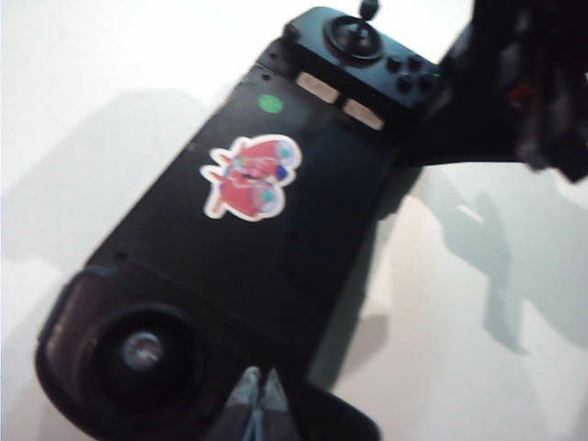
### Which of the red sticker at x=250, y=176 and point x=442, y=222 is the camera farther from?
Point x=442, y=222.

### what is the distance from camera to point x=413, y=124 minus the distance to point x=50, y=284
~5.0 centimetres.

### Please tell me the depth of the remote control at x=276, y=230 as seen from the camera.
~15.5 centimetres.

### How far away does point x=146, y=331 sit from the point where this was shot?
~11.6 centimetres.

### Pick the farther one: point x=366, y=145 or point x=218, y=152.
Point x=366, y=145.

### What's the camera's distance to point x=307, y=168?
~17.3 centimetres.

